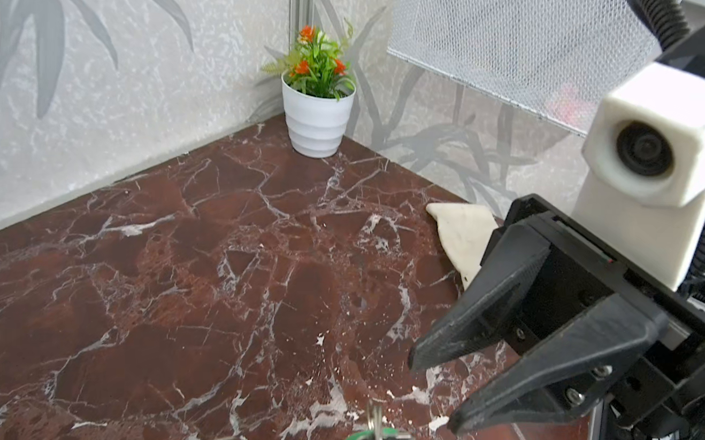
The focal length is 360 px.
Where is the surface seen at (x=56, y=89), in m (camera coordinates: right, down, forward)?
(-0.379, -0.154, 0.515)

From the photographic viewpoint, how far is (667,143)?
0.346ft

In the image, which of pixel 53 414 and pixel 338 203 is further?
pixel 338 203

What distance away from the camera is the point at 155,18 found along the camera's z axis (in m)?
0.583

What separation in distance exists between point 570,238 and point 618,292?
0.031m

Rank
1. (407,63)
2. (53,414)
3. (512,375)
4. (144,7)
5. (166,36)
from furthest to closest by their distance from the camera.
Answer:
(407,63) → (166,36) → (144,7) → (53,414) → (512,375)

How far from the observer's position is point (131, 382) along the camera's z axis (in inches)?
14.17

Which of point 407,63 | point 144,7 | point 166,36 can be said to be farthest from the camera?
point 407,63

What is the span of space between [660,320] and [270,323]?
0.380 metres

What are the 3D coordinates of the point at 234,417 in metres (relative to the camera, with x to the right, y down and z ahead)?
(-0.114, 0.181, 0.346)

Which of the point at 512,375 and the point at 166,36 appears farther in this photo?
the point at 166,36

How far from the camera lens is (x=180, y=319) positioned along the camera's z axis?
0.418 m

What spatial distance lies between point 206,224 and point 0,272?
0.218m

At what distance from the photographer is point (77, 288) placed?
1.414 feet

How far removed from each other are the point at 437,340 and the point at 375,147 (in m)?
0.717

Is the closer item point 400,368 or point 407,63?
point 400,368

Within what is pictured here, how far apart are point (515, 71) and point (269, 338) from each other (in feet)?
1.670

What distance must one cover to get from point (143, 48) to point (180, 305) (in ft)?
1.245

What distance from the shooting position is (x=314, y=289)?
0.475 m

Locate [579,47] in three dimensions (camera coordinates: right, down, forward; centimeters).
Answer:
(32.0, -22.4, 50.3)

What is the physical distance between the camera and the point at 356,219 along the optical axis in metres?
0.592

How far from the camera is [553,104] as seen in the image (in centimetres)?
49.7

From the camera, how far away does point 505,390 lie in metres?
0.122
